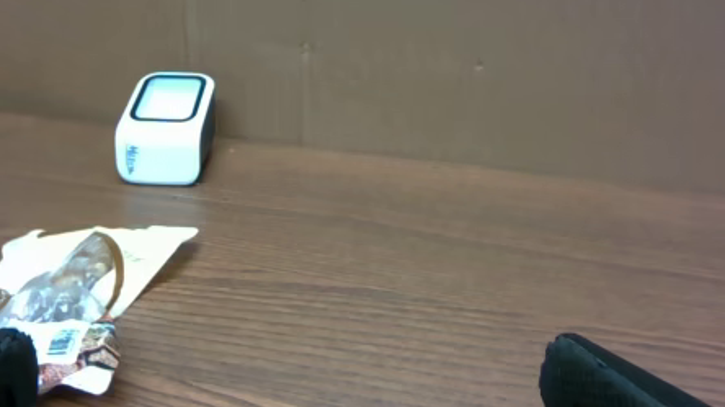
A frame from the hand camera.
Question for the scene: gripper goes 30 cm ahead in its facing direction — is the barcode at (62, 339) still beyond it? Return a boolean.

false

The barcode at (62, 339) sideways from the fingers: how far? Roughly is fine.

left 13 cm

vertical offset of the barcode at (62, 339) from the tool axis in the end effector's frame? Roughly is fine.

down 15 cm

